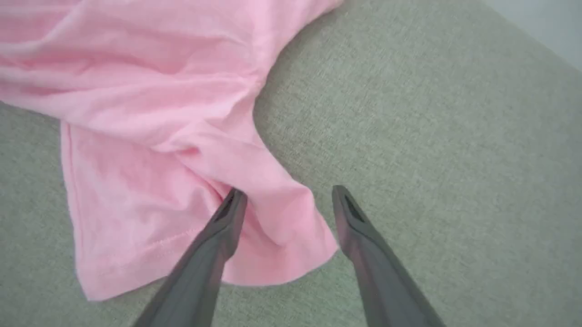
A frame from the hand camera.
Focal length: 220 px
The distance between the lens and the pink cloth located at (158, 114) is 119mm.
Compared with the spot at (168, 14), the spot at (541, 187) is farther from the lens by 39mm.
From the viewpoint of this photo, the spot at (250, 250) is 120mm away.
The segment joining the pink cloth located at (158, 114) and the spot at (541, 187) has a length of 269mm.
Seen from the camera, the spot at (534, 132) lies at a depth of 174mm.
